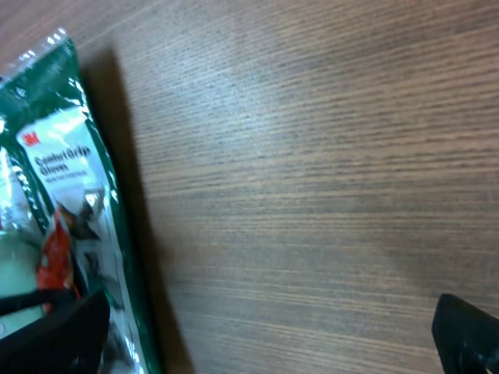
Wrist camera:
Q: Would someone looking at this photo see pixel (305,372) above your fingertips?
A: no
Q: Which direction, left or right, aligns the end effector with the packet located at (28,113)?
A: left
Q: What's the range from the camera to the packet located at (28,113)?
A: 21.9 cm
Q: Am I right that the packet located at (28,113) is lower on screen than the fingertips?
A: no
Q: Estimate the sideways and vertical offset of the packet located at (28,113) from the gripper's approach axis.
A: left: 16.0 cm; up: 2.4 cm
